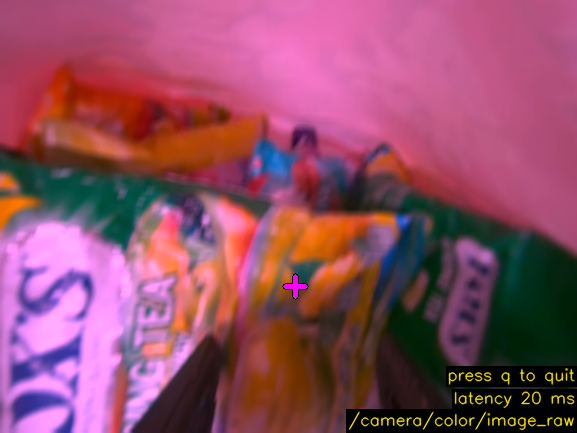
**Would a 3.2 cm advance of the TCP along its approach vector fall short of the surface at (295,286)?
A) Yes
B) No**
B

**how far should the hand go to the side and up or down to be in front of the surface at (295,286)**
left by 0 cm, then up by 1 cm

